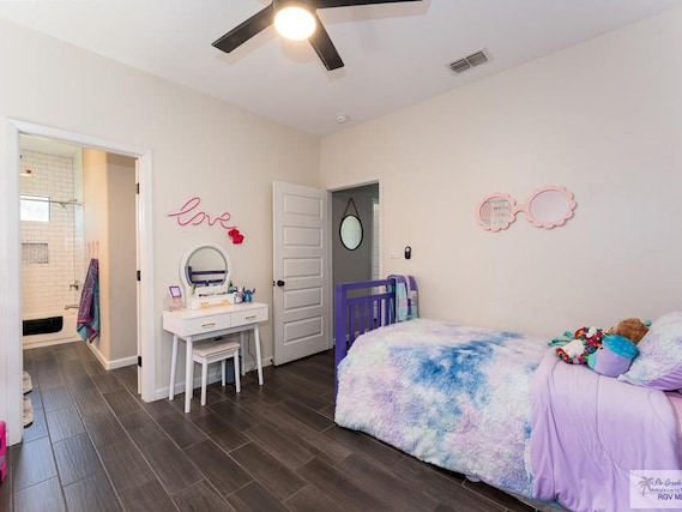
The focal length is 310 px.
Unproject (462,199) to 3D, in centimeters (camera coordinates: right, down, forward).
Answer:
(111, -52, 288)

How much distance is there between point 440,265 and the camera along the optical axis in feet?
9.90

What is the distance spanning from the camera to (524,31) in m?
2.16

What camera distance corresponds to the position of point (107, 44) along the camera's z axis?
2227mm

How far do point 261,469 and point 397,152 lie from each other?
9.81 ft

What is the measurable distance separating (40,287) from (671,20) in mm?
6915

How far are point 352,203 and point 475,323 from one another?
2717 mm

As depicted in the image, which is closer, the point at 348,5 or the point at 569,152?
the point at 348,5

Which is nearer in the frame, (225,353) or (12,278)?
(12,278)

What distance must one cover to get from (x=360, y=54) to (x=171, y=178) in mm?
1883

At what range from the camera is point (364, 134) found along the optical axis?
3597 mm

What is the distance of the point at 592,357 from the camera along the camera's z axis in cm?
163

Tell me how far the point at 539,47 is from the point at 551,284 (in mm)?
1772

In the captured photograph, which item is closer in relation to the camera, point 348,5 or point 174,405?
point 348,5

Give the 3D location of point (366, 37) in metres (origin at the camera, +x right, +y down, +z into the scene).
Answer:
(0.17, -1.53, 2.19)

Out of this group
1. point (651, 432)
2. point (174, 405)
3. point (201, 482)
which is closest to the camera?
point (651, 432)

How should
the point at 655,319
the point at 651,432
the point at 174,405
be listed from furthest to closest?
the point at 174,405 > the point at 655,319 > the point at 651,432

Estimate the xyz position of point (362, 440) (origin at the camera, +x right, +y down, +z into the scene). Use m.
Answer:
(0.14, 1.25, 2.10)

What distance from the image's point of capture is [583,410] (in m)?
1.42

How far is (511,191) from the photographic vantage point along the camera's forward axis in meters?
2.60

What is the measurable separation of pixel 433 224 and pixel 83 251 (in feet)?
15.3

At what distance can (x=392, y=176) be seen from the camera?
336 centimetres

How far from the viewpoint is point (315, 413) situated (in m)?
2.45
